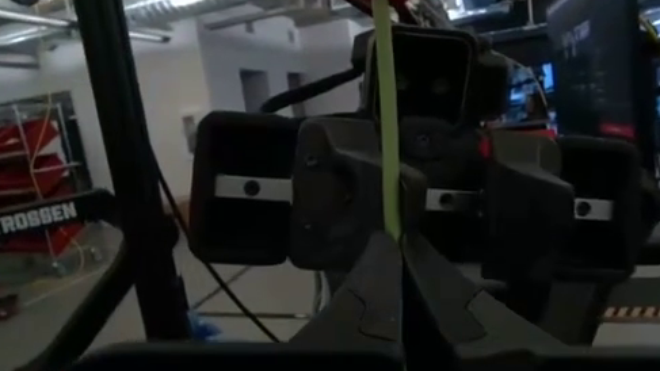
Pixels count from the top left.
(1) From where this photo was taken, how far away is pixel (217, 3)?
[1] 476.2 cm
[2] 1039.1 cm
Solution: [1] 476.2 cm
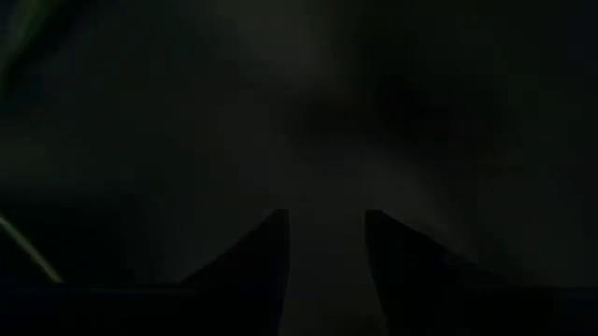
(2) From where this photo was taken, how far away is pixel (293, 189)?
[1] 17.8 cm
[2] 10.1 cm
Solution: [1] 17.8 cm
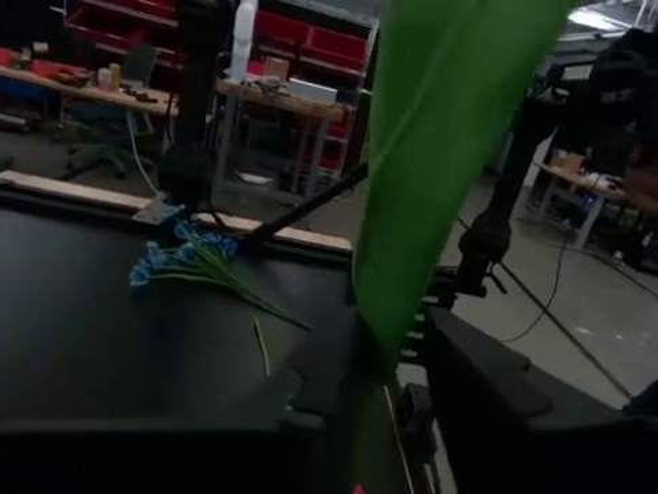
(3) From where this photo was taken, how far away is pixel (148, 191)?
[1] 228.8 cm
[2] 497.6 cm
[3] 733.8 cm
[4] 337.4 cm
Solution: [4] 337.4 cm
